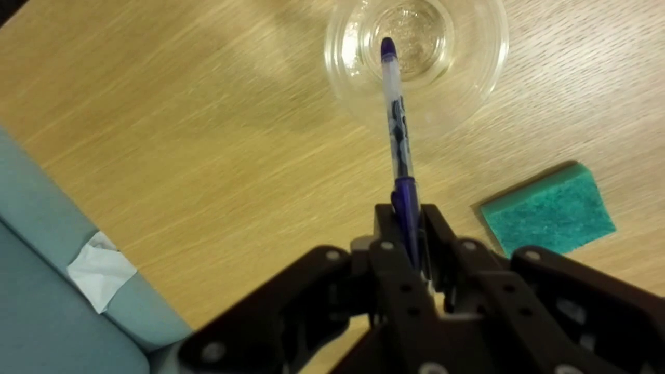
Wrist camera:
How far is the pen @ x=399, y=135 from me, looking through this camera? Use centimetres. 16.1 centimetres
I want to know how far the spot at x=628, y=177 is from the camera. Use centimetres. 29.5 centimetres
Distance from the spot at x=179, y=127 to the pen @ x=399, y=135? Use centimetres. 21.3 centimetres
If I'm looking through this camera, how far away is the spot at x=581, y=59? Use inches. 10.2 inches
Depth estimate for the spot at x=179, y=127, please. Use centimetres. 30.8 centimetres
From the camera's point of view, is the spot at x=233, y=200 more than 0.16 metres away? yes
